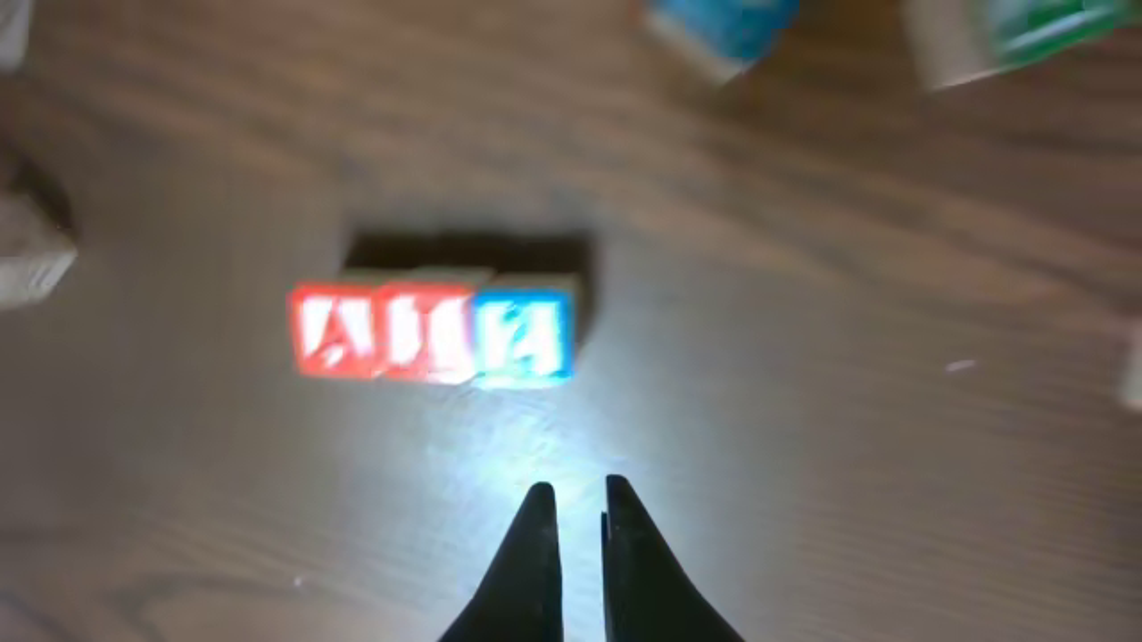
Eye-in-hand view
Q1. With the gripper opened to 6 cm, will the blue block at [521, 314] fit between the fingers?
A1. yes

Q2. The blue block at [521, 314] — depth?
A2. The camera is 17.2 cm from the blue block at [521, 314].

